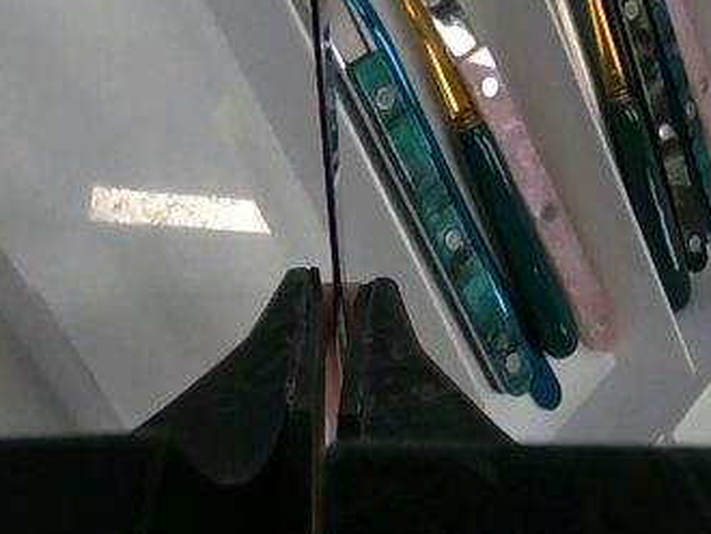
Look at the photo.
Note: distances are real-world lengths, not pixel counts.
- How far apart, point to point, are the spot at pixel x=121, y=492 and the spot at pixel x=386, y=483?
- 13 millimeters
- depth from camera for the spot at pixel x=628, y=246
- 264 millimeters
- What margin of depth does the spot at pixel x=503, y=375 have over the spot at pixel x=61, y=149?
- 72 millimeters
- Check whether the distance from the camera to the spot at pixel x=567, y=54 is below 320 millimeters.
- Yes
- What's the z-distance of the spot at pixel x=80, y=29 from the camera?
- 185 millimeters
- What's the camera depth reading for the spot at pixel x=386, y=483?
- 33 millimeters
